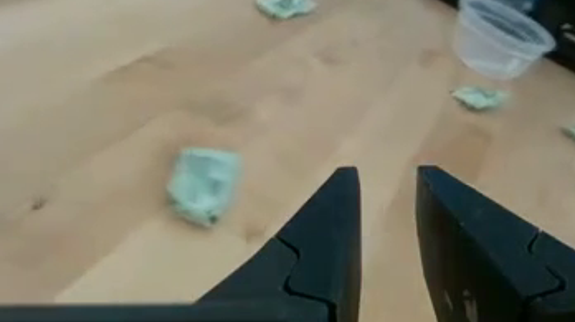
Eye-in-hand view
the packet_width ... 1.3 inches
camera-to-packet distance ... 11.0 inches
